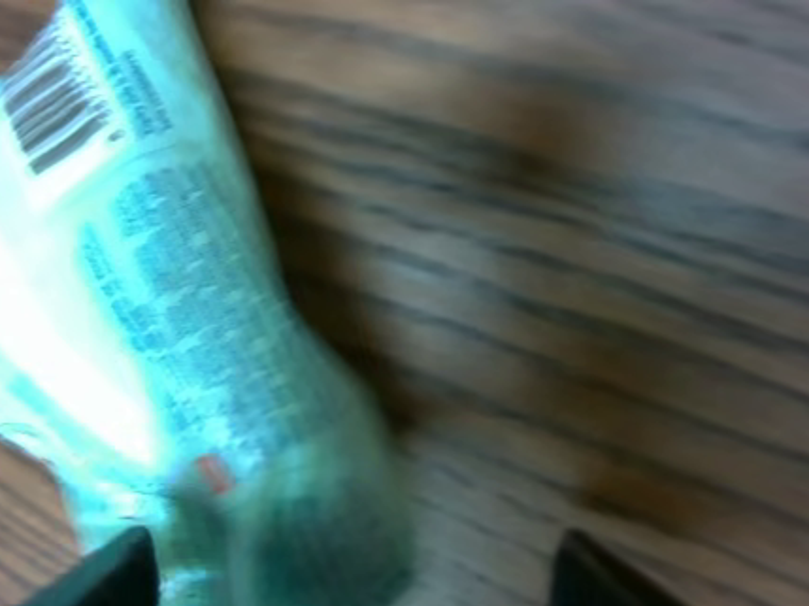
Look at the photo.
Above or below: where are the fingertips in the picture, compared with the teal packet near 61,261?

below

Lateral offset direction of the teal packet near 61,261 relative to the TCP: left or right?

left

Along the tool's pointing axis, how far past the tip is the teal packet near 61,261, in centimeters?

1.0

